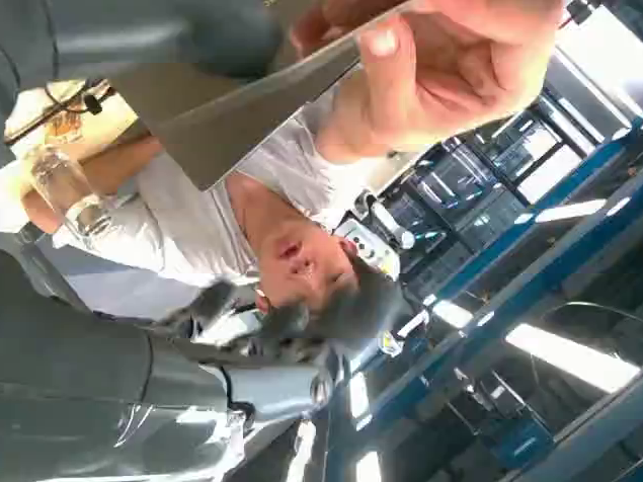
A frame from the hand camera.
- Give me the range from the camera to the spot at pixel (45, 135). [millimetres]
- Roughly 529 mm
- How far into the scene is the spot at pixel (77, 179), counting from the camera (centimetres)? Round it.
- Roughly 55 cm
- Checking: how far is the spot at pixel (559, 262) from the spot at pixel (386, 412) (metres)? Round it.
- Roughly 2.01 m
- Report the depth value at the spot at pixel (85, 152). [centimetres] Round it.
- Roughly 63 cm
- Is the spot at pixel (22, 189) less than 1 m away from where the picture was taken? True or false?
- True
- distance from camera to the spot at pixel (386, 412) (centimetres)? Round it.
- Roughly 412 cm
